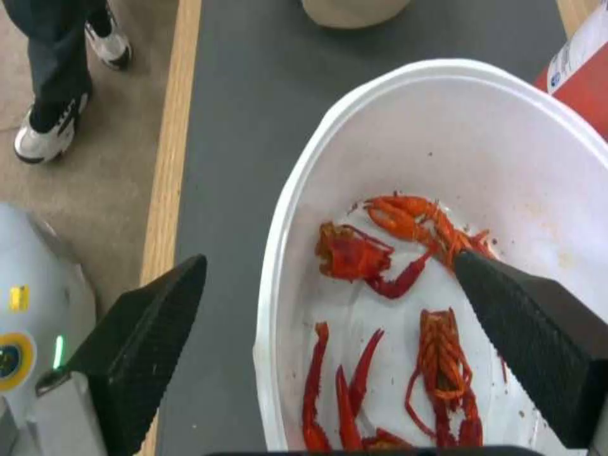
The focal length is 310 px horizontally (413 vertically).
**Question:** the depth at the surface at x=158, y=26, in cm? No need to be exact.
**Answer:** 114

**Question:** depth of the surface at x=139, y=71
Report lengths in cm. No need to be exact.
**Answer:** 109

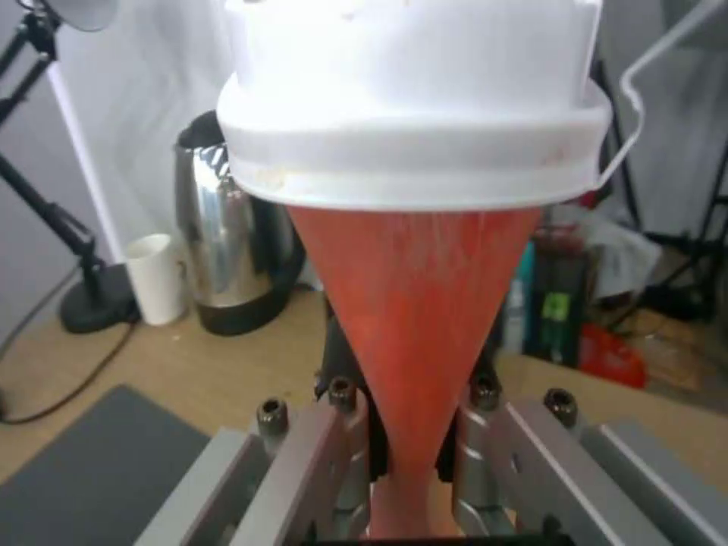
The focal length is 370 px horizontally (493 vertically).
**Question:** the depth at the surface at x=189, y=328, in cm? No need to be exact.
**Answer:** 59

**Question:** depth of the surface at x=545, y=377
Report lengths in cm. No need to be exact.
**Answer:** 47

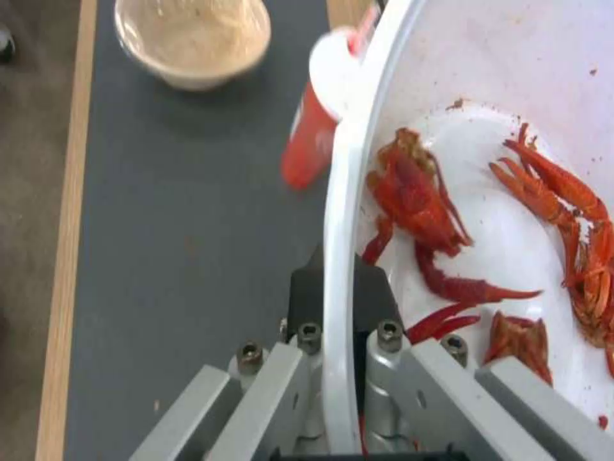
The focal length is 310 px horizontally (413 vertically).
**Question:** the depth at the surface at x=29, y=237, in cm? No need to be exact.
**Answer:** 98

**Question:** depth of the surface at x=47, y=93
Report lengths in cm. No need to be exact.
**Answer:** 109

